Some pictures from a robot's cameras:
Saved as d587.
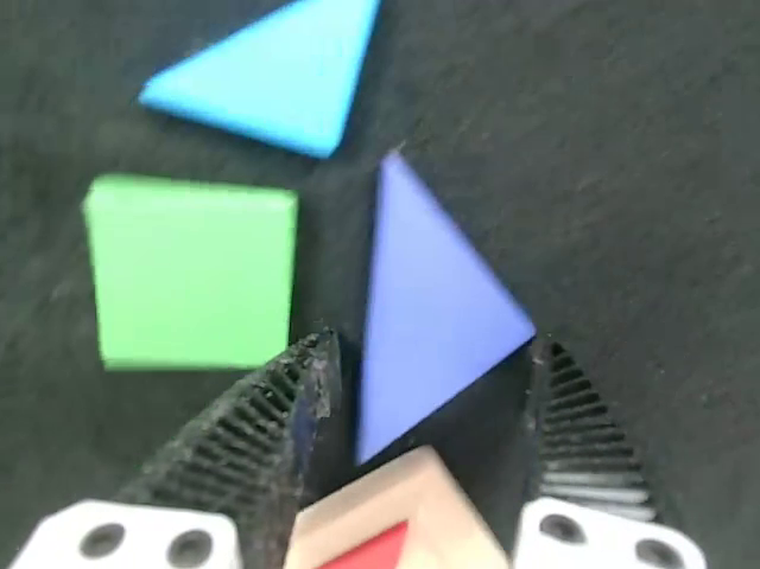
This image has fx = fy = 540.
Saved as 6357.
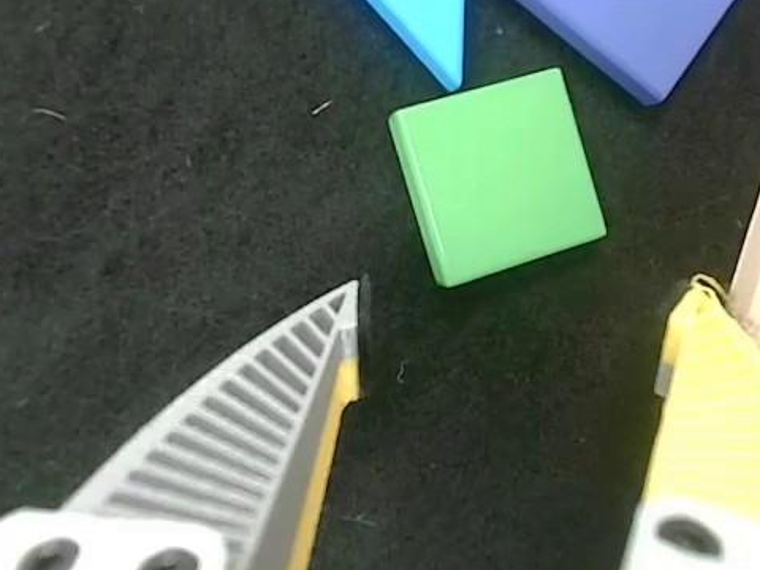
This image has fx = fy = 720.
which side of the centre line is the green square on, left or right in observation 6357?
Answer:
Right
